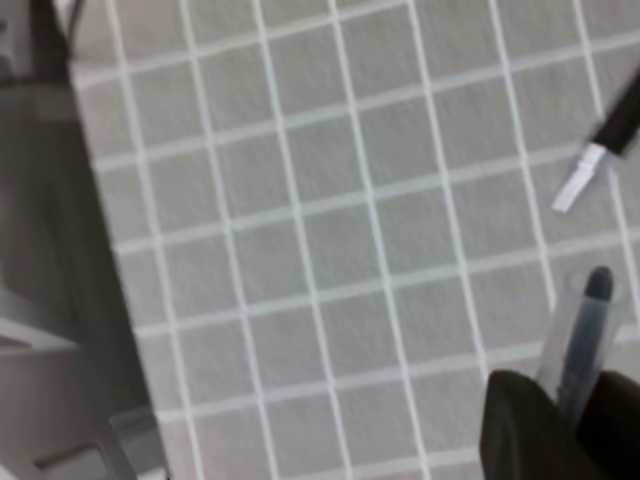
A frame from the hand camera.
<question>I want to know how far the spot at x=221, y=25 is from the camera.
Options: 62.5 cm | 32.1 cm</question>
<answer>32.1 cm</answer>
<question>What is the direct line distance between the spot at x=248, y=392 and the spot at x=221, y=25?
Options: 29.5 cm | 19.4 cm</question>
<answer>19.4 cm</answer>
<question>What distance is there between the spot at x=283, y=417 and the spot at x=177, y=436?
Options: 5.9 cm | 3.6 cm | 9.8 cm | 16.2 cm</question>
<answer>5.9 cm</answer>
